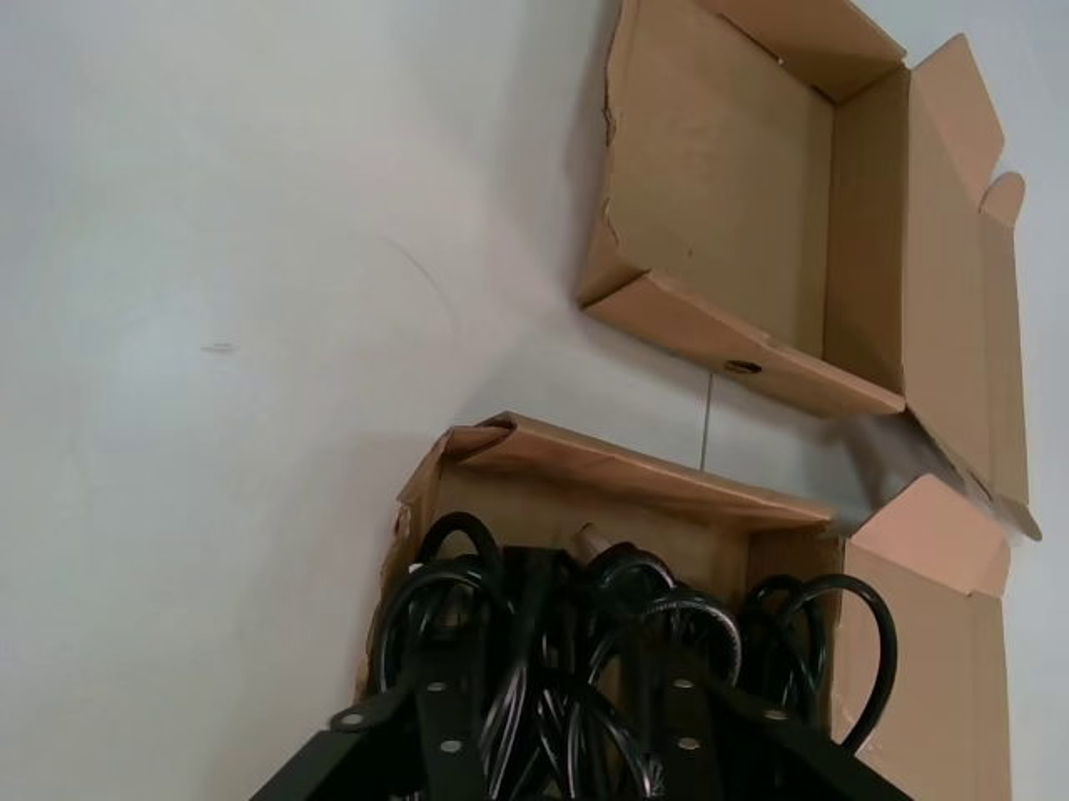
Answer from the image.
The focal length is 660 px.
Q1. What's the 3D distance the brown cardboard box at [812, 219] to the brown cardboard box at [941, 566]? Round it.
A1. 9 inches

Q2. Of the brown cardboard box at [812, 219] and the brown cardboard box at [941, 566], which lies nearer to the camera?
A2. the brown cardboard box at [941, 566]

